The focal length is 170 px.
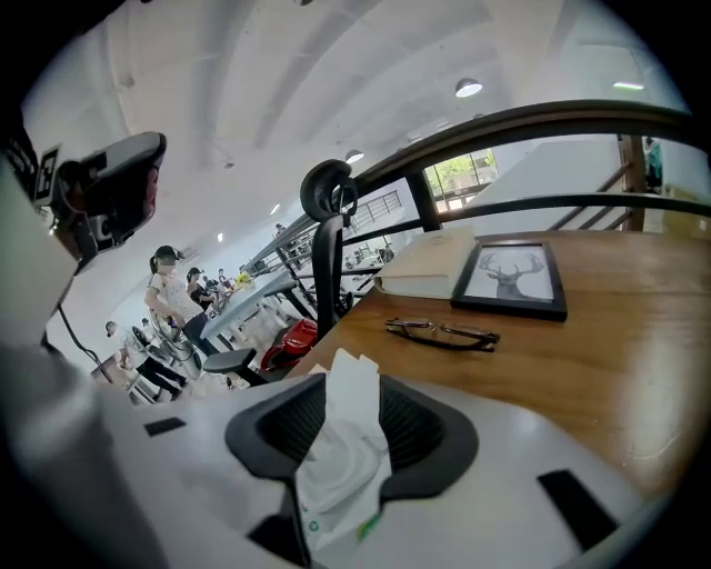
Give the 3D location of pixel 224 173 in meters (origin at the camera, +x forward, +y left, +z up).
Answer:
(3.001, 3.200, 2.829)

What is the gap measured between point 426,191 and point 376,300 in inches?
15.17

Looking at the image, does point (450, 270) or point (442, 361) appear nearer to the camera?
point (442, 361)

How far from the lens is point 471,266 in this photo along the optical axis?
0.878 ft

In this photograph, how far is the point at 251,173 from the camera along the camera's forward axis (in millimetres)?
3507

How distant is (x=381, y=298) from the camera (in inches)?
13.23

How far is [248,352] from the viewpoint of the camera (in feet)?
1.470

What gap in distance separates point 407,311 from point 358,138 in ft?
20.626

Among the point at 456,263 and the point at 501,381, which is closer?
the point at 501,381

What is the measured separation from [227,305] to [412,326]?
1549mm

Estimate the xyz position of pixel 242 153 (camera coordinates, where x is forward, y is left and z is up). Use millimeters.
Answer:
(2888, 2685, 3223)

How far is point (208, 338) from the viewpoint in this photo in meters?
0.879

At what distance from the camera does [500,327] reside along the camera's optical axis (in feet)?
0.527

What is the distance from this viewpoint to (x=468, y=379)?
0.446 feet

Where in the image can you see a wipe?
[352, 388]

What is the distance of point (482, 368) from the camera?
0.137 metres

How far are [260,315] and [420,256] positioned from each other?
3.631 meters

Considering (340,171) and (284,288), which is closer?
(340,171)
